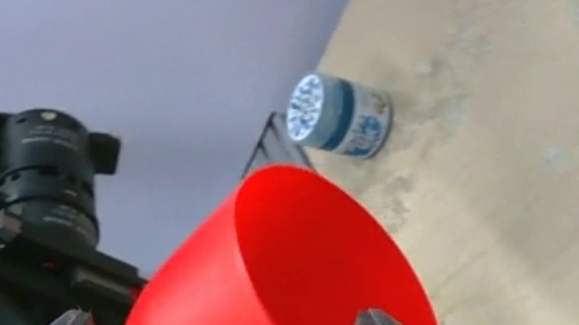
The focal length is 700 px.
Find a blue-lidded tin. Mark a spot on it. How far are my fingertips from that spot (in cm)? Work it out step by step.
Where the fingertips would meet: at (224, 319), depth ≈ 15.0 cm
Blue-lidded tin: at (340, 115), depth ≈ 58.8 cm
Ahead = object depth − fingertip depth = 58.8 − 15.0 = 43.8 cm
Right of the fingertips ≈ 9.3 cm
Down from the fingertips ≈ -12.7 cm
Distance = √(ahead² + right² + down²) = √(43.8² + 9.3² + (-12.7)²) = 46.5 cm
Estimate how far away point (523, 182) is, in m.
0.46
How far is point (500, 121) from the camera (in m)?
0.49
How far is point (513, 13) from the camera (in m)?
0.49
